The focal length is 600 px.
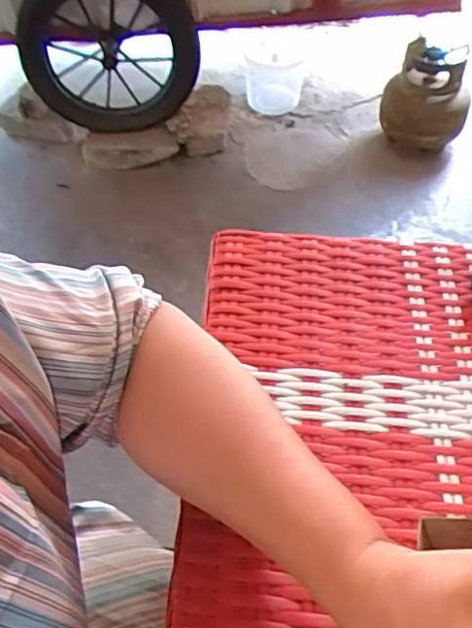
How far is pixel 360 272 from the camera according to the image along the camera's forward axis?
0.501 m

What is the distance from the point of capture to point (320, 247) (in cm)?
51.5

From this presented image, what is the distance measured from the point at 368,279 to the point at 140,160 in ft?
4.300

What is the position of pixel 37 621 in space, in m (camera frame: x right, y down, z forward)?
(-0.098, 0.152, 0.299)

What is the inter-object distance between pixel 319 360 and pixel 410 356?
2.76 inches

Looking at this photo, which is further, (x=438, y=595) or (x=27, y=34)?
(x=27, y=34)

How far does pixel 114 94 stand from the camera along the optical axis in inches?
64.44

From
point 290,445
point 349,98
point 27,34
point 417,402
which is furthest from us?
point 349,98

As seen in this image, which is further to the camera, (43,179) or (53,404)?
(43,179)

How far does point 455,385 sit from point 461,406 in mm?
17

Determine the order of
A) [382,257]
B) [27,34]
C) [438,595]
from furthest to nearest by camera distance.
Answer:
1. [27,34]
2. [382,257]
3. [438,595]

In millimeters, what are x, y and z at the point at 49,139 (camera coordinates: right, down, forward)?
(-543, -508, 1722)

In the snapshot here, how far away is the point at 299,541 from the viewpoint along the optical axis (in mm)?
287

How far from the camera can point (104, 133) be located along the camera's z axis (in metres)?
1.667

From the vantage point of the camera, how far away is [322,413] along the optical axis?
0.422 m

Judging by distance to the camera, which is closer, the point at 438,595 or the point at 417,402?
the point at 438,595

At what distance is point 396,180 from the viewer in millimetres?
1765

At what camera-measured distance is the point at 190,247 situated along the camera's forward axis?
1575mm

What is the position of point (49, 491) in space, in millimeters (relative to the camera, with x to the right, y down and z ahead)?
(-112, 106, 359)

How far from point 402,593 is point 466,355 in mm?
256

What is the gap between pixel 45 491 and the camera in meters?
0.356

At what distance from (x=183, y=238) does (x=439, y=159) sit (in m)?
0.823

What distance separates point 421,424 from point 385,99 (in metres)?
1.447
